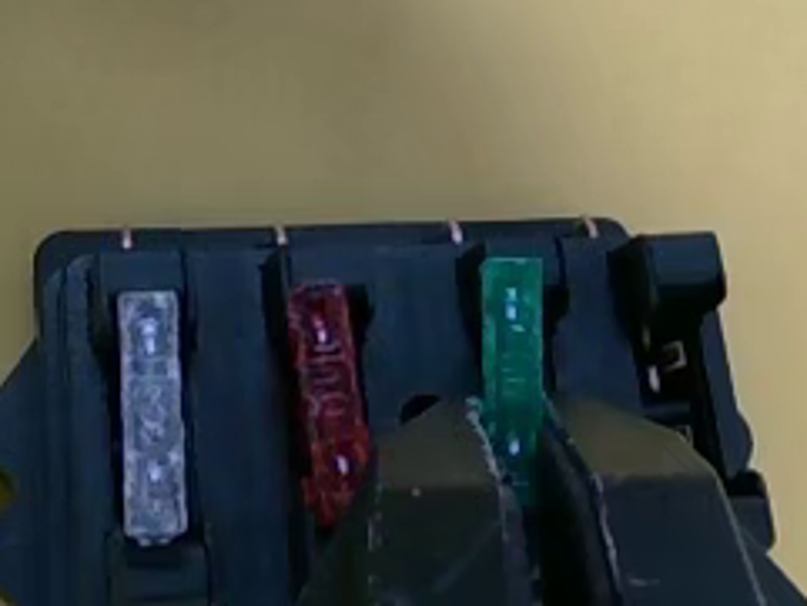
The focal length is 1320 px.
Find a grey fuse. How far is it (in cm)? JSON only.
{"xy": [149, 416], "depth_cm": 12.1}
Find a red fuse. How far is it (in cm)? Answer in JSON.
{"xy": [319, 403], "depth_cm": 12.6}
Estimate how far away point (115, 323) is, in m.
0.124
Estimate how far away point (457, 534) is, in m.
0.073
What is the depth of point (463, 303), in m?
0.136
